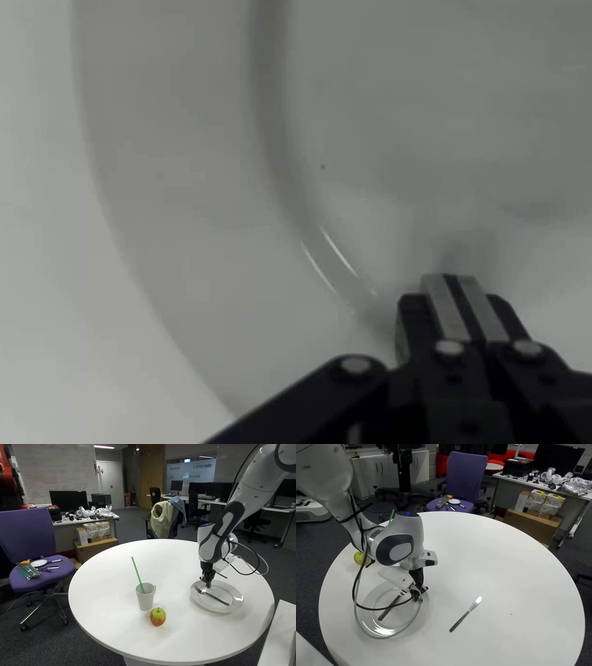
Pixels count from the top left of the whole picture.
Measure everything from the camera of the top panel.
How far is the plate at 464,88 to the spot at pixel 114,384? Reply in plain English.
Close to 132 mm.
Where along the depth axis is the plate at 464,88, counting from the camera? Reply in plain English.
Estimated at 162 mm.
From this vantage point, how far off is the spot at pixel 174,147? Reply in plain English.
182 mm from the camera.
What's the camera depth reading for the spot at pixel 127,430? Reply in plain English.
It's roughly 202 mm from the lens.
